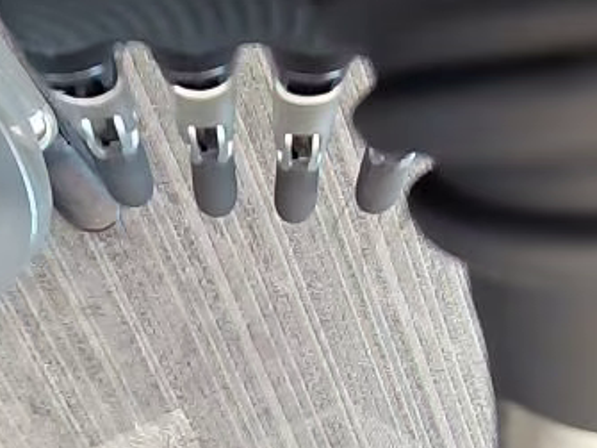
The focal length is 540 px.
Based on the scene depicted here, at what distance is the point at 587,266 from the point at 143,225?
1.884 feet

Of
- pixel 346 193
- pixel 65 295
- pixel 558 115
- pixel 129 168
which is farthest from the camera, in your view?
pixel 346 193

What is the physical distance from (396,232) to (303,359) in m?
0.194

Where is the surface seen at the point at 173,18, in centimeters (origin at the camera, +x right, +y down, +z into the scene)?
(-1.7, -2.8, 7.8)

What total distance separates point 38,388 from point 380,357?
1.321 ft

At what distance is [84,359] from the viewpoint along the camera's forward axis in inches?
22.96

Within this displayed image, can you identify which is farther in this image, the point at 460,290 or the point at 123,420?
the point at 460,290

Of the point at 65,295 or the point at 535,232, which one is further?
the point at 65,295

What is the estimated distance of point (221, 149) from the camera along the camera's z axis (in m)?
0.160

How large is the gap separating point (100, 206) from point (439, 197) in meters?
0.557

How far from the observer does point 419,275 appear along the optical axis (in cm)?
68.2

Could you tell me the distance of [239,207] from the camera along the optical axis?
24.42 inches

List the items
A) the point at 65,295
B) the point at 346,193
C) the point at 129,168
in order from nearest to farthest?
the point at 129,168, the point at 65,295, the point at 346,193

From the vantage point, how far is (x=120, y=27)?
8.2 cm

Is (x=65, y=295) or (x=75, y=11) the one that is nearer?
(x=75, y=11)

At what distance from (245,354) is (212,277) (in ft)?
0.329

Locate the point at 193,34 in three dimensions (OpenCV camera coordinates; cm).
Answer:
(-1.5, -2.7, 8.1)

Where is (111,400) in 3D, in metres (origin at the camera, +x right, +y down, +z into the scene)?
(-0.212, 0.199, 0.592)

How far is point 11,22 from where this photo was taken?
8.1cm

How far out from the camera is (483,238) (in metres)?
0.065

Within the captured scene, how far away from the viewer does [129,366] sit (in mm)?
596

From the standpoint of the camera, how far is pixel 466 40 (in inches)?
2.41

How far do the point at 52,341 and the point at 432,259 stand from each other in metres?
0.459
